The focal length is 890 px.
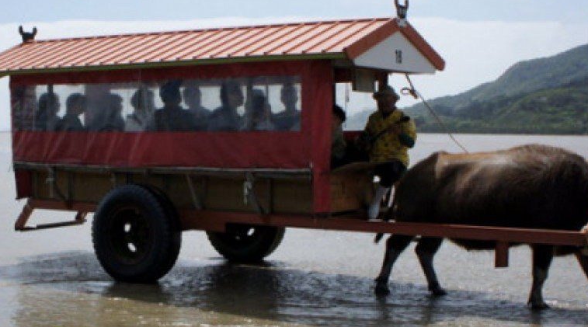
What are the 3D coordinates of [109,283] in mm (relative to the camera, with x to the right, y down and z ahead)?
(-1979, 1286, 9569)

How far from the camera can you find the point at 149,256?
927 cm

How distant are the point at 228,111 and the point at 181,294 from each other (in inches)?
75.4

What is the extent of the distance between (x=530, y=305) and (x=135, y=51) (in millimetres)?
4921

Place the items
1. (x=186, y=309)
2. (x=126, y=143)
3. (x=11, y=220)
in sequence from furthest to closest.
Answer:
(x=11, y=220)
(x=126, y=143)
(x=186, y=309)

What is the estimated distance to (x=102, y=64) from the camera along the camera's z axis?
9.54 metres

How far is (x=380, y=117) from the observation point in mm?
9099

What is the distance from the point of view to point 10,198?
20.1 m

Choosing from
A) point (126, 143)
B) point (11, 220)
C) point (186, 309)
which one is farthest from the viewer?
point (11, 220)

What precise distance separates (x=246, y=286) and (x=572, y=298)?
3382 mm

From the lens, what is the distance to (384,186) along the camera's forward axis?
8.91 meters

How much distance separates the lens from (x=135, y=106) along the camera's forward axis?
9661 millimetres

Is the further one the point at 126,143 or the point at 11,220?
the point at 11,220

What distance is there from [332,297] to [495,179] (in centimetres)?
201

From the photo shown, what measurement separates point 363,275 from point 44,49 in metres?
4.73

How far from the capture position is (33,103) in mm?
10482

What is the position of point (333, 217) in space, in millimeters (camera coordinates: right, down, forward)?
(386, 530, 8662)

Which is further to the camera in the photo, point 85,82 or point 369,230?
point 85,82

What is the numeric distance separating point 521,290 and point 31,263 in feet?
19.1

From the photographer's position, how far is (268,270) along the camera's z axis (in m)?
10.7

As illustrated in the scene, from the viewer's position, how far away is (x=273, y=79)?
340 inches

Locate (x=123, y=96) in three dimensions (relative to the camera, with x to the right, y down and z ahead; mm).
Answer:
(-1864, -732, 9781)

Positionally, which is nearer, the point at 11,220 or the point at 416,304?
the point at 416,304
